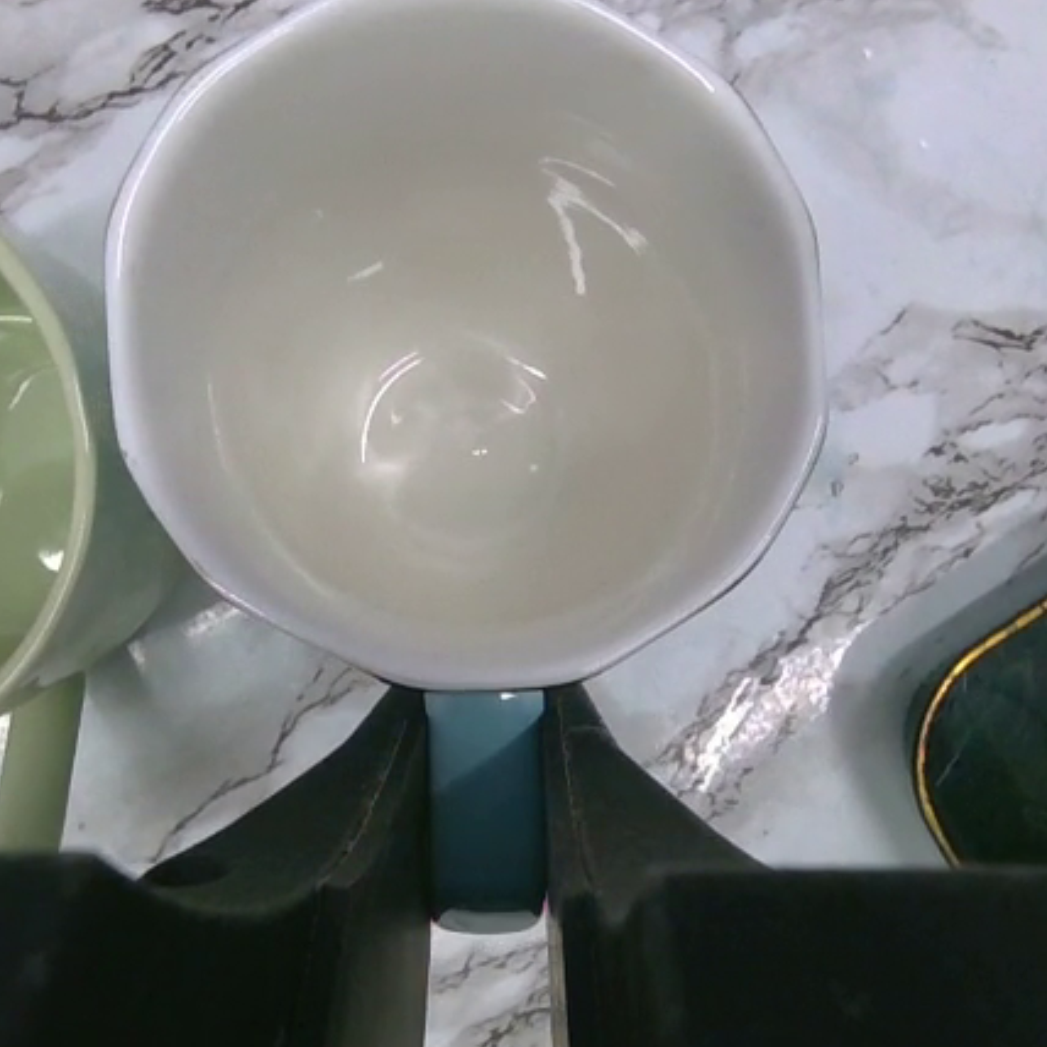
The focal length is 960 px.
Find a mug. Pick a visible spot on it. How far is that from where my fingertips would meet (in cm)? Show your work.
Where the fingertips would meet: at (493, 692), depth ≈ 14.9 cm
Mug: at (461, 260), depth ≈ 12.2 cm
Forward = object depth − fingertip depth = 12.2 − 14.9 = -2.7 cm
Right of the fingertips ≈ -0.3 cm
Down from the fingertips ≈ -5.9 cm
Total distance = √(forward² + right² + down²) = √((-2.7)² + (-0.3)² + (-5.9)²) = 6.5 cm
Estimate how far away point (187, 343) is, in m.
0.108
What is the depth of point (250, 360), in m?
0.114
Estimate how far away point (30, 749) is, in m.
0.186
